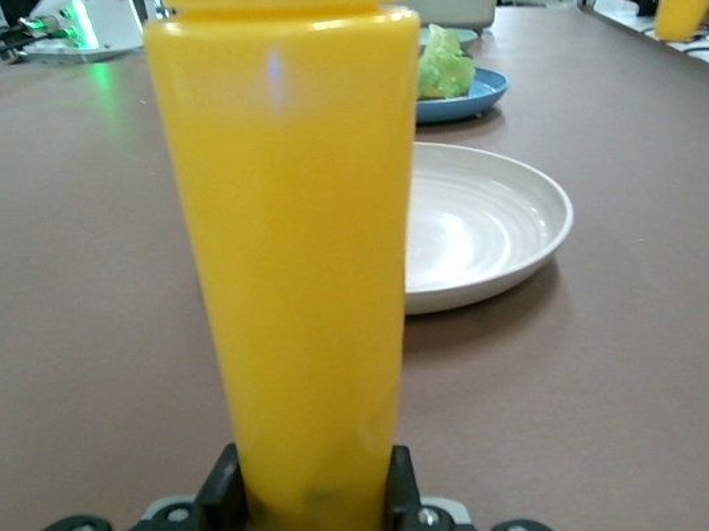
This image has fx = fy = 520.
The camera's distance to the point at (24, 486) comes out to 6.3 inches.
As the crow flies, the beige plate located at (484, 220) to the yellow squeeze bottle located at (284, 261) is 9.5 inches.
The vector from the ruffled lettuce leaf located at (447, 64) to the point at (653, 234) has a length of 11.8 inches.
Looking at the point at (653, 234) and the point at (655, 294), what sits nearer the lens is the point at (655, 294).
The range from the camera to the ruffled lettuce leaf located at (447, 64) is 20.4 inches.
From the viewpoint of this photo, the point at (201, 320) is 9.4 inches away.
